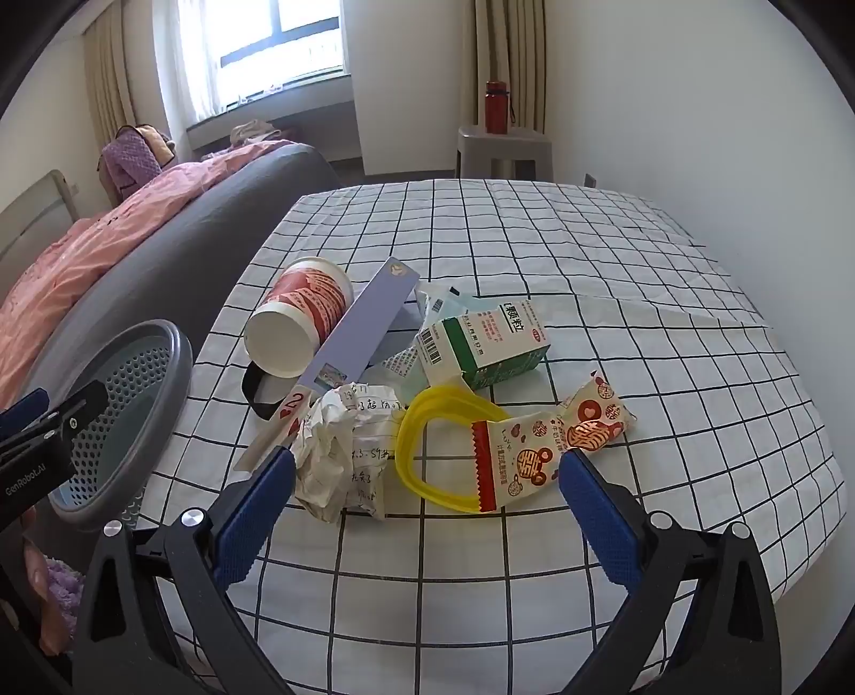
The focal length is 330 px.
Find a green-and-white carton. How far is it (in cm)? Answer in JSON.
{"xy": [485, 348], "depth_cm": 20.2}
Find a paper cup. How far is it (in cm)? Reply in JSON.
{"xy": [310, 298], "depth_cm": 21.0}
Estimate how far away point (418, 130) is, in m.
1.573
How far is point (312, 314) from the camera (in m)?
0.205
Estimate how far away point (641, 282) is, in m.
0.313
